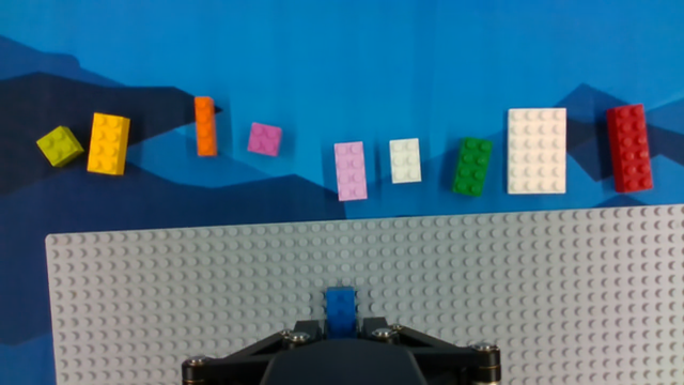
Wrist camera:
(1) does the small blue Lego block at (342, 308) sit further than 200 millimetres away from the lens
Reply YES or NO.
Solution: YES.
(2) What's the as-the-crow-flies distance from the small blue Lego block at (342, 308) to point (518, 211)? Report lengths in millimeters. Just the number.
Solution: 118
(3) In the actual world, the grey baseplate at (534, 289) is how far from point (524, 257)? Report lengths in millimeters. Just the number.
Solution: 21
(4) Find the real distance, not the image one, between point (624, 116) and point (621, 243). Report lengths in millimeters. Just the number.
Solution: 73
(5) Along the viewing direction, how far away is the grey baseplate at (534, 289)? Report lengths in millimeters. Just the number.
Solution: 284
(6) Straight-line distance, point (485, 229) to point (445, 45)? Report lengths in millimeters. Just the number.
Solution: 109
